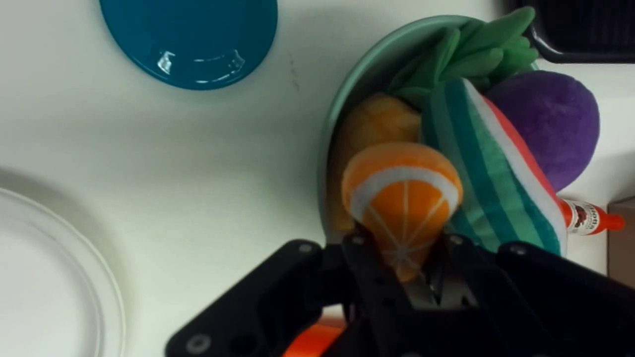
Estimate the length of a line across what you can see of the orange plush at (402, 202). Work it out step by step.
Physical size ~ 4.1 cm
Opposite edges: (367, 230), (451, 164)
Size in the image = sqrt((451 - 367)**2 + (230 - 164)**2) = 107 px
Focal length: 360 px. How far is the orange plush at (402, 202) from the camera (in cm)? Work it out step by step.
Distance from the camera = focal length * physical size / size in the image = 360 * 4.1 / 107 = 13.8 cm
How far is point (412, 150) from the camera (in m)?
0.140
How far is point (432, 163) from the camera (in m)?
0.136
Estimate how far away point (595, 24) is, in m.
0.322
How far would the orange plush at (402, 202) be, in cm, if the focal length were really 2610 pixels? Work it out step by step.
Distance from the camera = focal length * physical size / size in the image = 2610 * 4.1 / 107 = 100.0 cm
